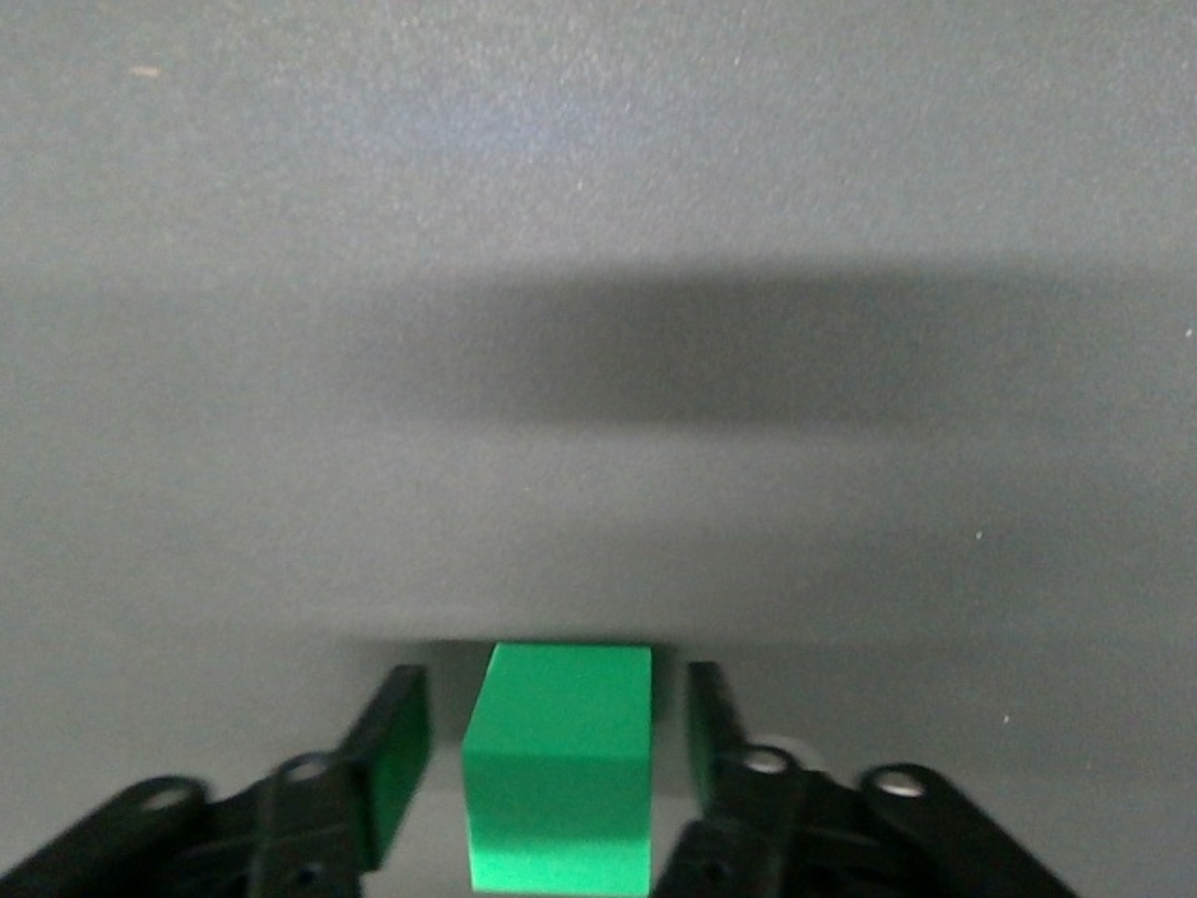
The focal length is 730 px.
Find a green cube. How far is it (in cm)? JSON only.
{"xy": [558, 796], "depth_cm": 12.8}
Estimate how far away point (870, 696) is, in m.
0.15
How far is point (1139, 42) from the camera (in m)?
0.12
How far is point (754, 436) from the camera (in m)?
0.14
